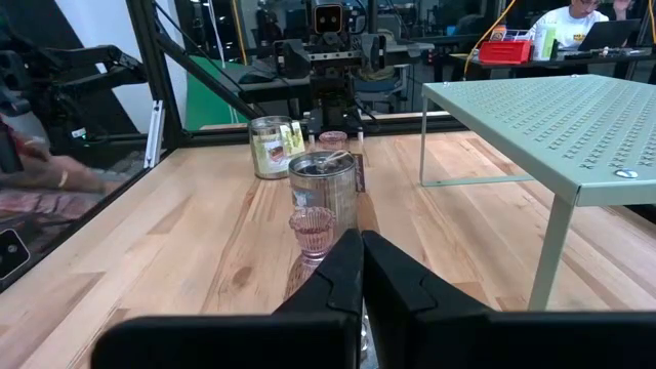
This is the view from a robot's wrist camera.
Input: How far away does pixel (624, 196) sit from the point where this was shot?
(A) 164 millimeters
(B) 107 millimeters
(C) 69 millimeters
(D) 253 millimeters
Output: A
Input: How far away does pixel (477, 268) sit from the point where this was shot?
(A) 703 millimeters
(B) 338 millimeters
Output: B
Input: How far away does pixel (323, 277) sit from the point where this was shot?
(A) 71 millimeters
(B) 33 millimeters
Output: A
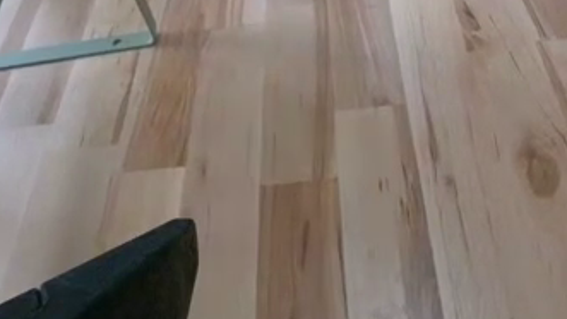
Input: How far away does pixel (0, 294) sit from the point where this was shot?
(A) 1369 millimeters
(B) 639 millimeters
(C) 298 millimeters
(D) 139 millimeters
Output: C
Input: How far away does pixel (507, 136) sit from the point where this was shot?
(A) 304 millimeters
(B) 157 millimeters
Output: A
Input: How far away does pixel (110, 138) sit from the point where this was shot?
(A) 352 millimeters
(B) 764 millimeters
(C) 163 millimeters
Output: A
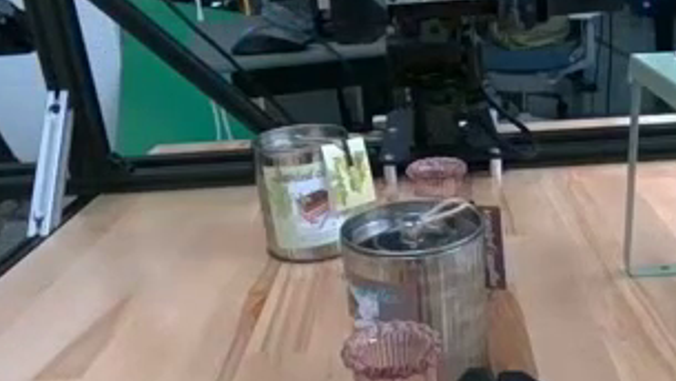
Input: How far away does pixel (83, 94) sit from the point where this was shot?
(A) 1453 millimeters
(B) 768 millimeters
(C) 2747 millimeters
Output: B
Input: How far away does pixel (612, 371) sit from the point where this was shot?
(A) 378 millimeters
(B) 248 millimeters
Output: A
Input: How far away does pixel (661, 326) sit from the point where this was shot?
(A) 1386 millimeters
(B) 413 millimeters
(C) 2541 millimeters
(D) 757 millimeters
Output: B
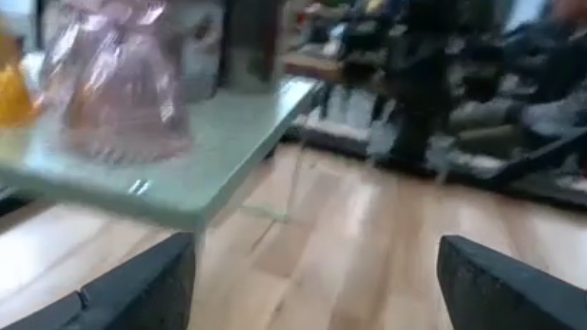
Input: How far away does pixel (42, 290) sit from the point where this was shot?
(A) 35 millimeters
(B) 153 millimeters
(C) 73 millimeters
(D) 321 millimeters
Output: D
Input: How far away does pixel (434, 287) sit from the point where this was shot?
(A) 1847 millimeters
(B) 873 millimeters
(C) 195 millimeters
(D) 412 millimeters
Output: D
Input: How far away does pixel (531, 233) sit from the point where this was shot?
(A) 553 millimeters
(B) 1634 millimeters
(C) 950 millimeters
Output: A
